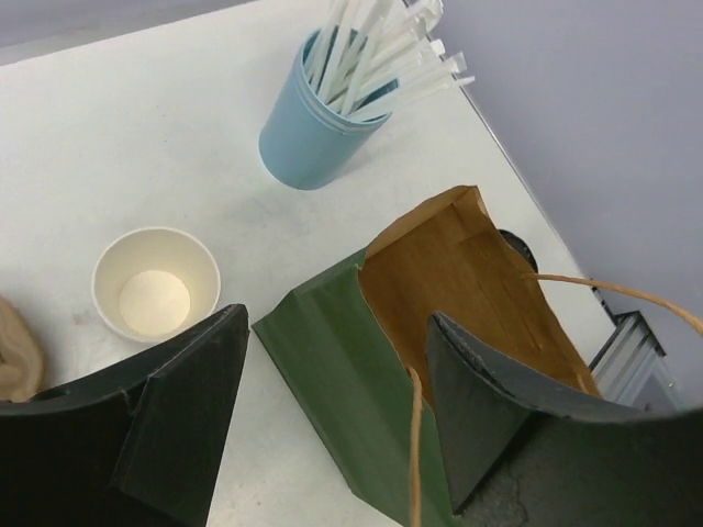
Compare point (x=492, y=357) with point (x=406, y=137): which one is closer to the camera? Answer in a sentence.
Of point (x=492, y=357) and point (x=406, y=137), nearest the camera position is point (x=492, y=357).
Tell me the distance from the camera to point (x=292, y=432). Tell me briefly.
Along the camera's viewing axis, point (x=292, y=432) is 456mm out.
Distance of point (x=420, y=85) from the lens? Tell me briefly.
The scene depth at point (x=420, y=85) is 391mm.
